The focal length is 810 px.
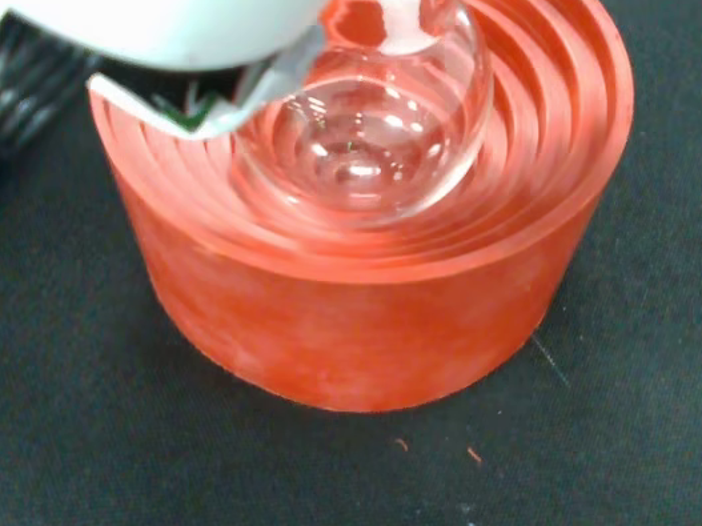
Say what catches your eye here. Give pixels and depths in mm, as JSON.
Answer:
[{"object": "red ribbed stand", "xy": [373, 300], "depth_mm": 123}]

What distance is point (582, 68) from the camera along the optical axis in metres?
0.148

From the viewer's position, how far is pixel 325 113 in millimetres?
146

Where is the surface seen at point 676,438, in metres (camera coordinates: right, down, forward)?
(0.063, 0.034, 0.158)

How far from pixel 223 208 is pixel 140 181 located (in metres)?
0.015

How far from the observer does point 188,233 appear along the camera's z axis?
0.124 metres

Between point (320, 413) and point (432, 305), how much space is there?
0.140ft

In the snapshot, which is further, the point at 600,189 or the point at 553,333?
the point at 553,333

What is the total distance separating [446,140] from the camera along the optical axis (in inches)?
5.80

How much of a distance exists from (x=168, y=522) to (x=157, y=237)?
0.052 metres

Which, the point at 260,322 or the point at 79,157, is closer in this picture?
the point at 260,322

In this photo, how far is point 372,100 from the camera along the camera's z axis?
145mm

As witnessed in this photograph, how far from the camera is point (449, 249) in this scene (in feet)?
0.424

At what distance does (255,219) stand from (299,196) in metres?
0.011

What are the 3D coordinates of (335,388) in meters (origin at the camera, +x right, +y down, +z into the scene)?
(-0.003, 0.023, 0.150)

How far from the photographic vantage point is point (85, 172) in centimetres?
18.8

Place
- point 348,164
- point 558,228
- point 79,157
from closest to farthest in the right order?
point 558,228
point 348,164
point 79,157

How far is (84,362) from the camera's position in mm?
163
